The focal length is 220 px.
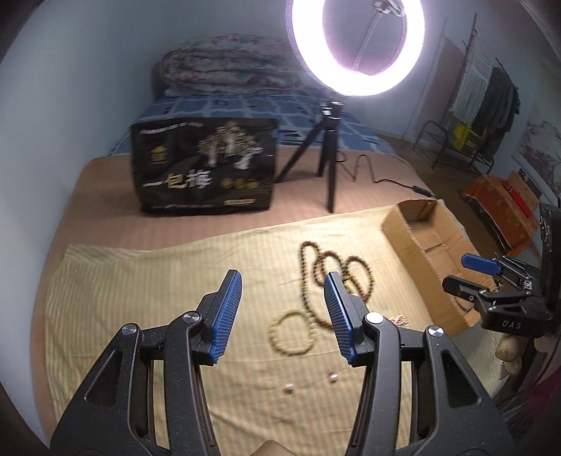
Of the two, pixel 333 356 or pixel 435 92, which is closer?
pixel 333 356

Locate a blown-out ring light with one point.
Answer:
[356, 46]

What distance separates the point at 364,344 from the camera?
63mm

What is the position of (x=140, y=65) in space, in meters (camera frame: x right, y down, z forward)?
(-0.563, -0.627, 0.554)

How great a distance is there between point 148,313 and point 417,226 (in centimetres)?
51.0

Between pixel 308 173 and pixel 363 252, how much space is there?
0.227 m

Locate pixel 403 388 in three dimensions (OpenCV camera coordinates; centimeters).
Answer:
(16.5, 22.3, 18.8)

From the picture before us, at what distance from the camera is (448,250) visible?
1.209 feet

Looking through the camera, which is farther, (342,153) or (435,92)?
(435,92)

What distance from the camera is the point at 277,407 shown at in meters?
0.171

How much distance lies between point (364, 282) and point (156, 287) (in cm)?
29.6

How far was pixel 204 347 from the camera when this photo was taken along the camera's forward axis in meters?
0.063

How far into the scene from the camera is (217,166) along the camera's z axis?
0.320 meters

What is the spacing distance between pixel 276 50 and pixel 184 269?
1.005 meters

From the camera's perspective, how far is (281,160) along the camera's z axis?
50.1 centimetres

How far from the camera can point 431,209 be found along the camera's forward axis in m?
0.408

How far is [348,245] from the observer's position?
1.144 feet

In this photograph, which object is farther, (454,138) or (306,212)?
(454,138)
